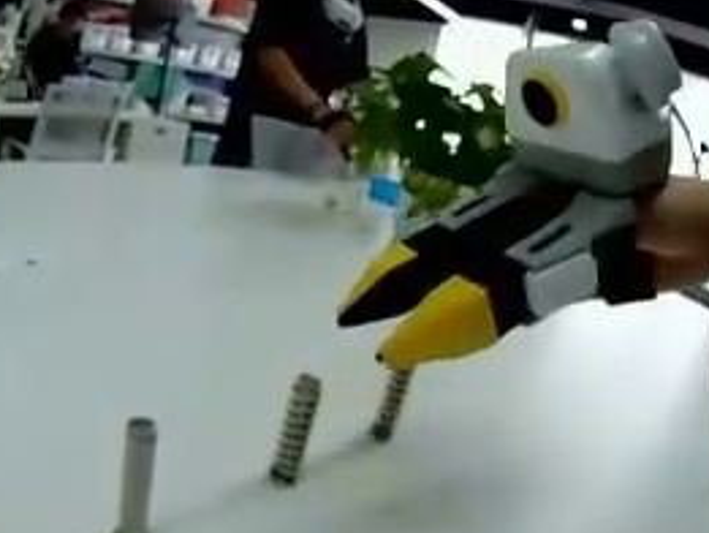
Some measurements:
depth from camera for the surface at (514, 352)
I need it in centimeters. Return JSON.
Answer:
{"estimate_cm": 58.0}
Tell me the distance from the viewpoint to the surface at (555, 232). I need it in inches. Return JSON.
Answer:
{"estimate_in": 9.6}
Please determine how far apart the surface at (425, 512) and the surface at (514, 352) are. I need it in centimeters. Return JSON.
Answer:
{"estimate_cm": 33.2}
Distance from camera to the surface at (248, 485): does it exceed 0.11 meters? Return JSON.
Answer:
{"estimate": true}
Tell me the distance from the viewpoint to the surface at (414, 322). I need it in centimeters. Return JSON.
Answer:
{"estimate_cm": 23.0}
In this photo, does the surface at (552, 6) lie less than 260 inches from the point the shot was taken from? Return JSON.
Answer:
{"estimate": true}
